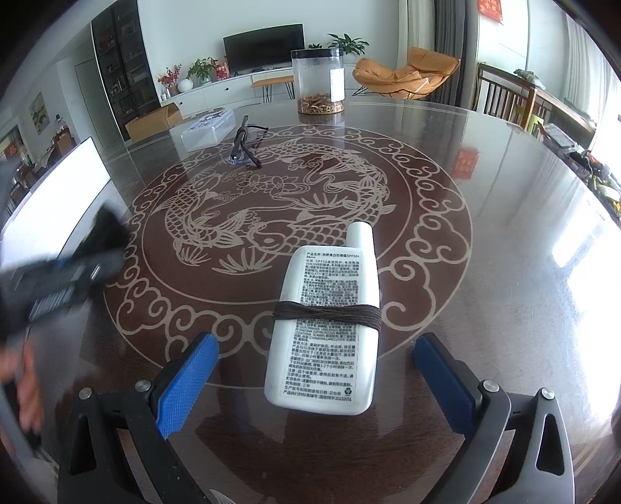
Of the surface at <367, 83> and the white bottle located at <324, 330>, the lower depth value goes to the white bottle located at <324, 330>.
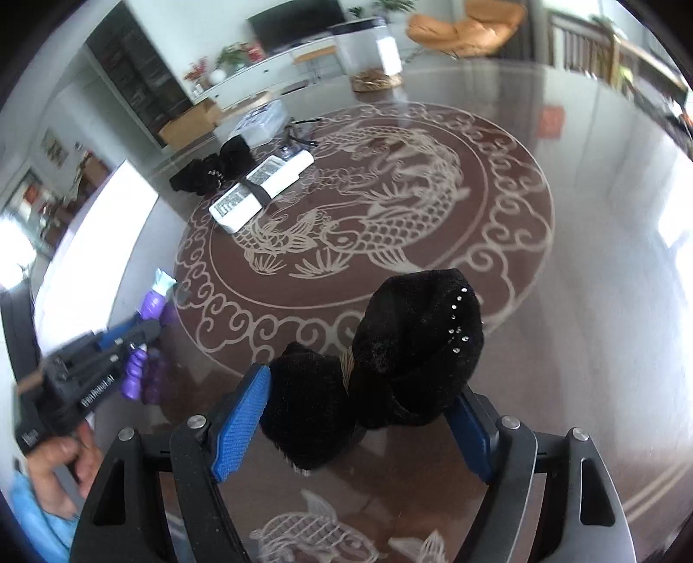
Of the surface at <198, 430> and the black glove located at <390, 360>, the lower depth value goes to the surface at <198, 430>.
